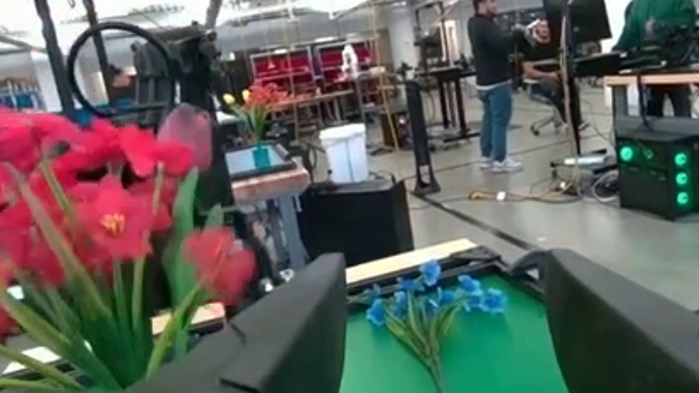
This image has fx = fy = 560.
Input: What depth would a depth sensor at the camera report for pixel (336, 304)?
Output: ~10 centimeters
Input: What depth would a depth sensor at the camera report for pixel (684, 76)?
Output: ~305 centimeters
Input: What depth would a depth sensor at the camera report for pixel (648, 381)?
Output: ~7 centimeters
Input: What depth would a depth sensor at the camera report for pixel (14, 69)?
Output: ~467 centimeters
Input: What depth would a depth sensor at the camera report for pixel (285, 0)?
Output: ~515 centimeters
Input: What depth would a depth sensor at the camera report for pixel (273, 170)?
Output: ~217 centimeters
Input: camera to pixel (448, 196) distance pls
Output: ~441 centimeters
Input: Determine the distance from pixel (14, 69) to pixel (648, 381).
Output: ~548 centimeters
